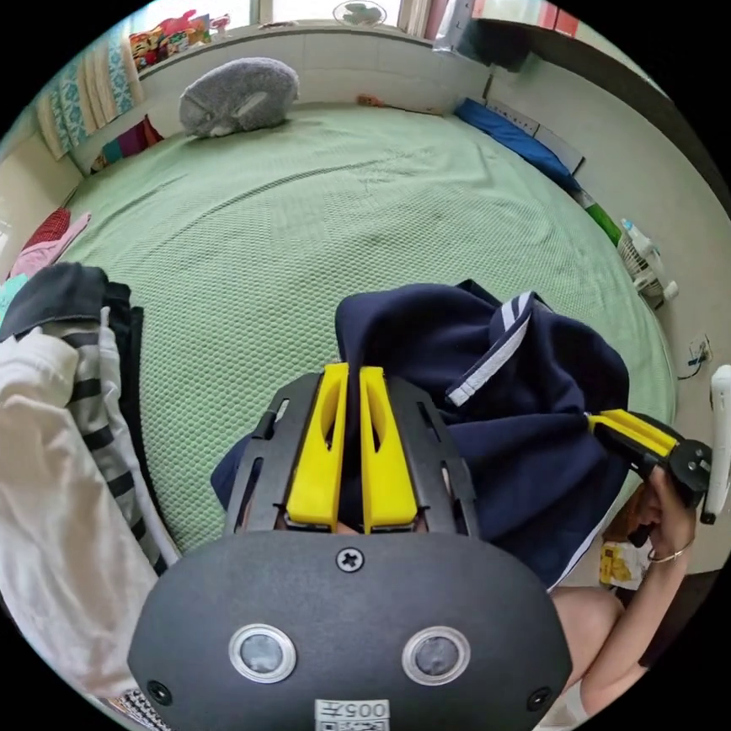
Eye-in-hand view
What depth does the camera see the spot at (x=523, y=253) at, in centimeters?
~35.8 centimeters

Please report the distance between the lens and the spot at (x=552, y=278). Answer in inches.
~13.7 inches

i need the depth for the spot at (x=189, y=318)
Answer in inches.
~9.4 inches

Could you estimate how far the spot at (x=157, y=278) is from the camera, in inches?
~10.0 inches

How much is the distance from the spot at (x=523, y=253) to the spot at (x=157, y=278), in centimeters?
~60.6 centimeters

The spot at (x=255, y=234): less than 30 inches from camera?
Yep

